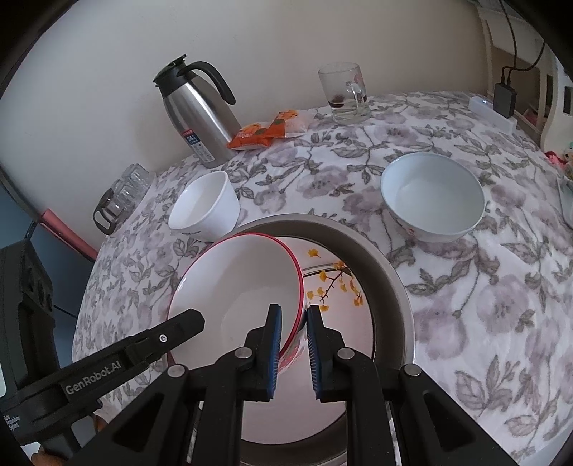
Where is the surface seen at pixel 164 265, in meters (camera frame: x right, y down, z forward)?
(-0.229, 0.022, 0.355)

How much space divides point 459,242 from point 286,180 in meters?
0.26

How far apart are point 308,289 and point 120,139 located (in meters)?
0.81

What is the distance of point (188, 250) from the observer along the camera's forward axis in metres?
0.35

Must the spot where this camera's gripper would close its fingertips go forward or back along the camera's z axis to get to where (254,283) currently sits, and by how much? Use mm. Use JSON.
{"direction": "forward", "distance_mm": 47}

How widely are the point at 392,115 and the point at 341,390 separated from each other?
0.45 metres

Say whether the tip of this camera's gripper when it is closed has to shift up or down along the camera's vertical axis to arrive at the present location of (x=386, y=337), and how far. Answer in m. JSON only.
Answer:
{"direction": "down", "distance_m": 0.019}

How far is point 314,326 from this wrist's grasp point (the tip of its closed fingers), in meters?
0.03

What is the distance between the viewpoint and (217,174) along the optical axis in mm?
319

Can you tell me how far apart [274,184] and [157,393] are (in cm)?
33.3

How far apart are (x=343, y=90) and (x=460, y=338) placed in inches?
16.03

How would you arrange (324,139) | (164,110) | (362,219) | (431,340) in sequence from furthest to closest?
(164,110), (324,139), (362,219), (431,340)

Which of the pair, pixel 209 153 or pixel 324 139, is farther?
pixel 209 153

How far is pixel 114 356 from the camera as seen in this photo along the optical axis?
0.07 meters

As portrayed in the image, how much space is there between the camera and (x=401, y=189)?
21.8 cm

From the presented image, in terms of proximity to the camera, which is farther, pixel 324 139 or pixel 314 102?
pixel 314 102

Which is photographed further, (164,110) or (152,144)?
(152,144)

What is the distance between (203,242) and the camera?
1.124ft

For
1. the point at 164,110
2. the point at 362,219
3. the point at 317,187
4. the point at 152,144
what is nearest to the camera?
the point at 362,219

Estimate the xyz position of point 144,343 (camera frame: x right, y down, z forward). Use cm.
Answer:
(-7.9, 4.9, 9.3)

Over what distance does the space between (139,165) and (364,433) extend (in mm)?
791

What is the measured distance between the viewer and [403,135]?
0.29 meters

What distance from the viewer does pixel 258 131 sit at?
404mm

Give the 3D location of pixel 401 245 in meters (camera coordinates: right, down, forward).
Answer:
(0.120, -0.008, 0.216)

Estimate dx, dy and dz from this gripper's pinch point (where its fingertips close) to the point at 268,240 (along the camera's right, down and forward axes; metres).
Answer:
(-0.016, -0.045, 0.024)

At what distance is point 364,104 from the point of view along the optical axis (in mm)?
333

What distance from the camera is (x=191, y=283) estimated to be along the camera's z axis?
166 millimetres
